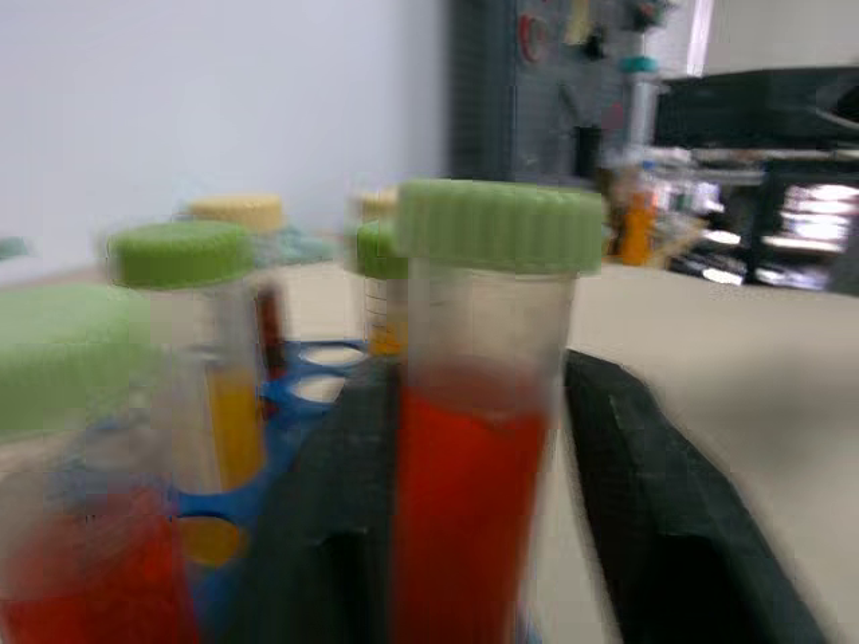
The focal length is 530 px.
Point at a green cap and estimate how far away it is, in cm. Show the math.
Pixel: (473, 224)
Edge pixels: (398, 216), (601, 236)
Apparent span = √((601 - 398)² + (236 - 216)²) = 204 px
Physical span ≈ 3.2 cm
Distance from the camera = focal length · physical span / apparent span = 530 · 3.2 / 204 = 8.3 cm
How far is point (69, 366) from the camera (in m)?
0.072
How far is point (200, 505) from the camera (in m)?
0.147
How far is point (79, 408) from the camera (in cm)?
7.4
